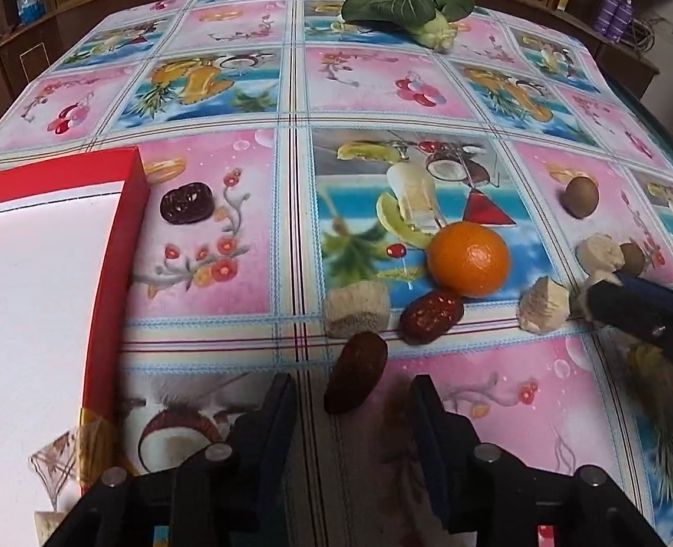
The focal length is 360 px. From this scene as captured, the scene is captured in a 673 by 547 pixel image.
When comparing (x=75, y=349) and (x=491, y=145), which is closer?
(x=75, y=349)

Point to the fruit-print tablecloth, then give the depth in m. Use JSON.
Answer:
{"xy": [216, 305], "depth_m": 0.145}

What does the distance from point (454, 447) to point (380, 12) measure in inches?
15.78

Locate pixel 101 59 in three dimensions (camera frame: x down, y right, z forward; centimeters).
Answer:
(-23.6, -25.8, 28.3)

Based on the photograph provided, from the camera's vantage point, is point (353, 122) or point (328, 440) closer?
point (328, 440)

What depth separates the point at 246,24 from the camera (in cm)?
33.3

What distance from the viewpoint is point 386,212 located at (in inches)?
7.10

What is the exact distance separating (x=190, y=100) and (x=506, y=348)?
259 millimetres

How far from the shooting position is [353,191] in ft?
0.614

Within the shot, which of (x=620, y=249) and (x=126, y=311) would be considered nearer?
(x=126, y=311)

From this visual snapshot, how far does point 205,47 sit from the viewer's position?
0.295 m

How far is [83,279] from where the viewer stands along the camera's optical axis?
5.44 inches

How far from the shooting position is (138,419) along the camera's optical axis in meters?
0.114

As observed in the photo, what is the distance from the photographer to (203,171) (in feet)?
0.617

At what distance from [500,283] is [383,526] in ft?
0.341

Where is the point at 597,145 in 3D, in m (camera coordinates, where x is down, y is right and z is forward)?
(-0.126, 0.245, 0.264)

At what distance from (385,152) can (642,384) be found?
0.199 meters

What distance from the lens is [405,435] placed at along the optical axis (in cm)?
12.0
